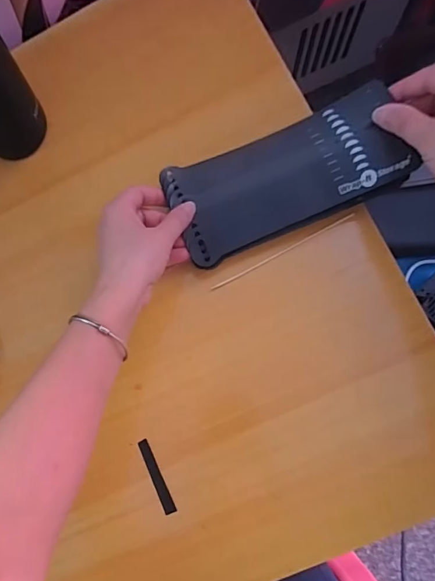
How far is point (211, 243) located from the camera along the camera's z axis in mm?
379

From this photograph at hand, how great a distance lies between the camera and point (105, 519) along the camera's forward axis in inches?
12.74

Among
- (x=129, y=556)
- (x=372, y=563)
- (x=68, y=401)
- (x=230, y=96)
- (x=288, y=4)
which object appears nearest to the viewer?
(x=68, y=401)

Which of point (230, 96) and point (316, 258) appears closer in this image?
point (316, 258)

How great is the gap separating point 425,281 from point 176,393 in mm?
301

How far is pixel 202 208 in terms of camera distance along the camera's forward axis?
385 mm

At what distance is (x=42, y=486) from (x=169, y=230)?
0.224 metres

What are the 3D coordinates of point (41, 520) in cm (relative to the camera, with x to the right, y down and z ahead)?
(-11.2, 14.6, 21.3)

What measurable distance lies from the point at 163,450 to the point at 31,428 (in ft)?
0.487

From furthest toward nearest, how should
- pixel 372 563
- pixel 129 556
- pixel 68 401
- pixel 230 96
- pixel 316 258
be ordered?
pixel 372 563
pixel 230 96
pixel 316 258
pixel 129 556
pixel 68 401

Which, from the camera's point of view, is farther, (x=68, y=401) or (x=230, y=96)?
(x=230, y=96)

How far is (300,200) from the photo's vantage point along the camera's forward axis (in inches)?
15.19

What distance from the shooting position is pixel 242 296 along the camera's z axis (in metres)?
0.388

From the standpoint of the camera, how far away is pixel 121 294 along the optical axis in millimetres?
295

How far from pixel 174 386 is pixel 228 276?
0.383ft

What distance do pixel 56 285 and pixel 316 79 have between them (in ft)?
2.639

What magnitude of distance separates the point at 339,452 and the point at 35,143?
1.427ft

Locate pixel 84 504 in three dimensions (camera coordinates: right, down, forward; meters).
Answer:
(-0.125, 0.202, 0.326)

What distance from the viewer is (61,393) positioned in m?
0.248

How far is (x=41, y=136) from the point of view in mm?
442

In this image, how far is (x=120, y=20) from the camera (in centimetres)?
48.7

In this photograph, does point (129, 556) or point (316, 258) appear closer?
point (129, 556)

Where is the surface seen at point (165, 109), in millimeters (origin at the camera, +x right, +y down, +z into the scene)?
(-60, -180, 460)
